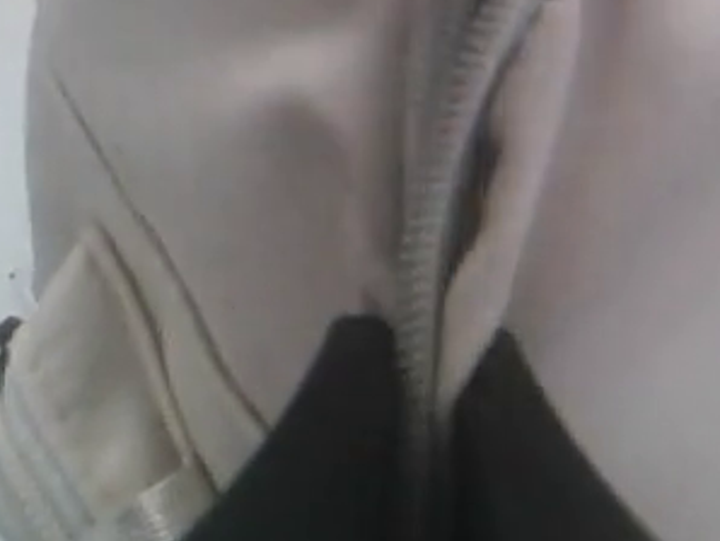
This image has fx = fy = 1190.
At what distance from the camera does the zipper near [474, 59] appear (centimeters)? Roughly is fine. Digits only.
11
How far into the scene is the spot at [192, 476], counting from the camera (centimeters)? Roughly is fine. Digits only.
15
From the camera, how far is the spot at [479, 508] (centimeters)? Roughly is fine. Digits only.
9
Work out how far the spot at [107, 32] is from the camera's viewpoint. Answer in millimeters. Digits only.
149
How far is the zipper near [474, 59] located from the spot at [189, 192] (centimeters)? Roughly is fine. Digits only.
4
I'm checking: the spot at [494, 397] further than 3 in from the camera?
yes
